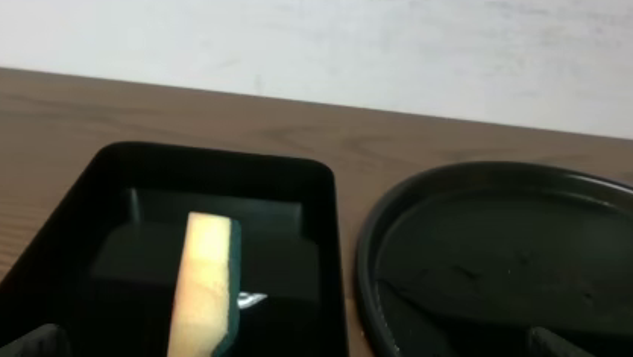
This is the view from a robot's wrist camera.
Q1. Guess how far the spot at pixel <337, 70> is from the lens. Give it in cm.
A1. 58.8 centimetres

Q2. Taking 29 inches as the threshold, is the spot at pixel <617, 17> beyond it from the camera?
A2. no

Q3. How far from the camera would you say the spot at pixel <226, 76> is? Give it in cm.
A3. 59.2 centimetres

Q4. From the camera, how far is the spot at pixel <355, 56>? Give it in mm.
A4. 579 millimetres

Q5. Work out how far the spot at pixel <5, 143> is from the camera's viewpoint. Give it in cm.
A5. 45.2 centimetres

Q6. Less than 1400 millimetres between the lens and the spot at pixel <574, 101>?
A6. yes

